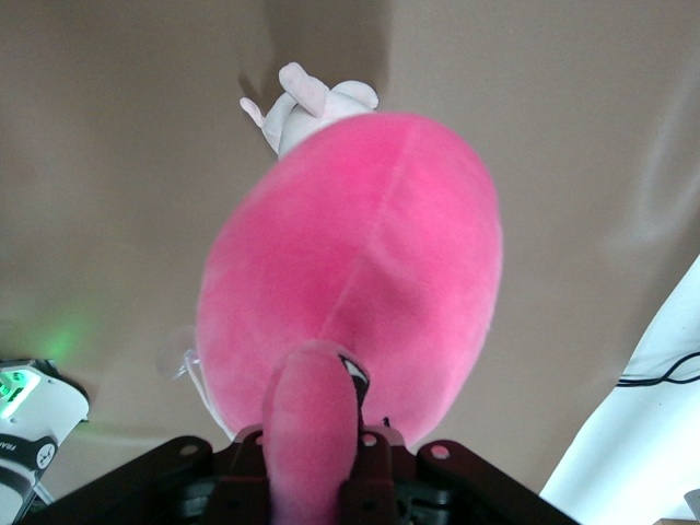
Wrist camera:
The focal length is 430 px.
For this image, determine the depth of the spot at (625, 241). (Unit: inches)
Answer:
21.4 inches
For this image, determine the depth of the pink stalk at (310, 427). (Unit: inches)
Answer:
4.1 inches
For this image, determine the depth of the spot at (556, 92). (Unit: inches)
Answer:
17.0 inches
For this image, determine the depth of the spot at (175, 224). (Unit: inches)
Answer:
21.1 inches
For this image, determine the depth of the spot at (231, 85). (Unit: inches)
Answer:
16.9 inches
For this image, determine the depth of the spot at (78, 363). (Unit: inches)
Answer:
28.0 inches
